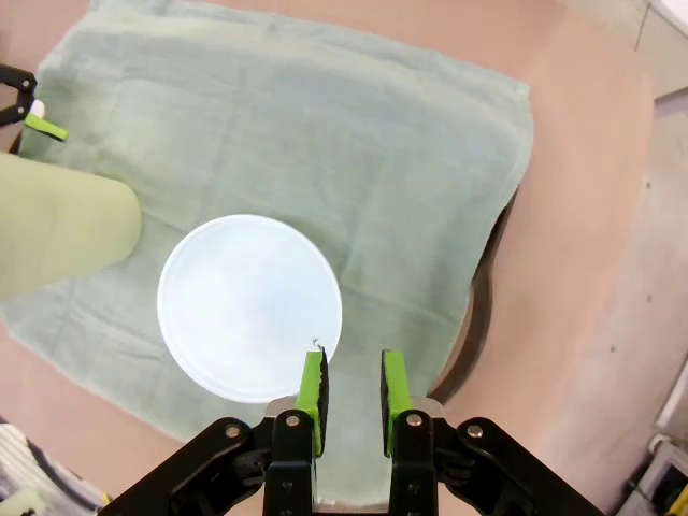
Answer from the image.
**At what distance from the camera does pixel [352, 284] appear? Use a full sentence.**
The estimated depth of pixel [352, 284] from the camera is 26.4 centimetres.

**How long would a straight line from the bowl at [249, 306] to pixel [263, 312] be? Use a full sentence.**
Measured point to point, the bowl at [249, 306] and pixel [263, 312] are 0.9 centimetres apart.

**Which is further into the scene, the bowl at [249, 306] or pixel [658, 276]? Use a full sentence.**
Between pixel [658, 276] and the bowl at [249, 306], the one that lies farther from the camera is pixel [658, 276].

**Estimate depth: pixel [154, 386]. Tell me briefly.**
The range from the camera to pixel [154, 386] is 27.4 centimetres.

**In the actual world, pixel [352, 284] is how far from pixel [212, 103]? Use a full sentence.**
Taking depth into account, pixel [352, 284] and pixel [212, 103] are 16.3 centimetres apart.

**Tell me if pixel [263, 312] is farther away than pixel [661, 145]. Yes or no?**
No.

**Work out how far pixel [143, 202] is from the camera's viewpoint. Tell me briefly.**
Along the camera's viewing axis, pixel [143, 202] is 26.5 centimetres out.

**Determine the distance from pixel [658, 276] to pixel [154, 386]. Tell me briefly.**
Between pixel [658, 276] and pixel [154, 386], the distance is 153.7 centimetres.

